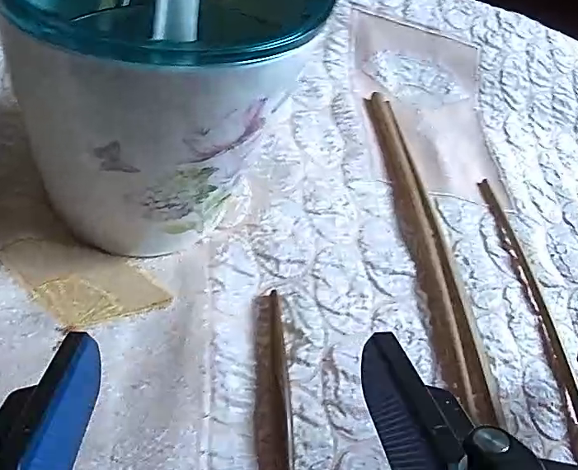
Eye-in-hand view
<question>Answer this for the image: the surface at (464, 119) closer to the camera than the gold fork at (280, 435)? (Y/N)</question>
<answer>N.</answer>
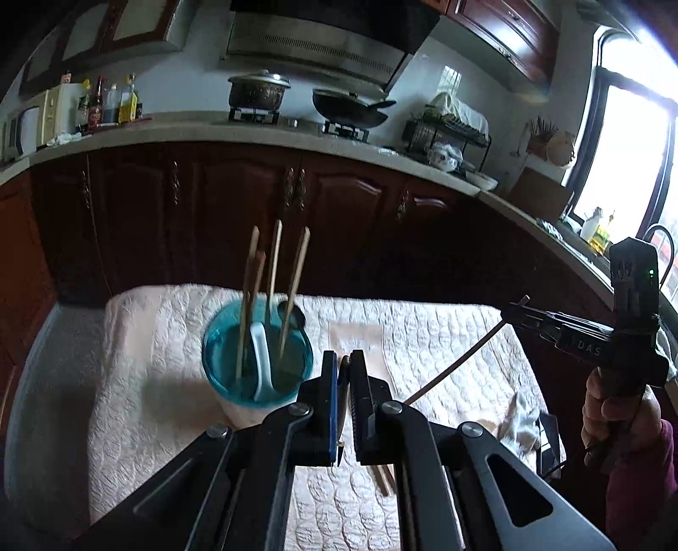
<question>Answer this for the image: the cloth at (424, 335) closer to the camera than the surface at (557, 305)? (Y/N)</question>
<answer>Y.</answer>
